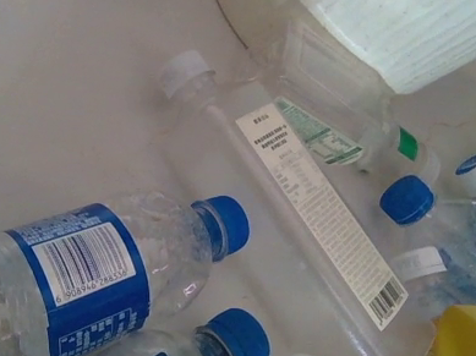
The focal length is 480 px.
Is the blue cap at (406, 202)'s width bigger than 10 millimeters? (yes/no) yes
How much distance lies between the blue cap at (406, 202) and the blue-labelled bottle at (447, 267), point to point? 0.046 meters
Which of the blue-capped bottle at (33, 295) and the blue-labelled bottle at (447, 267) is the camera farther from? the blue-labelled bottle
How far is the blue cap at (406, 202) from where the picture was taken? 0.318 meters
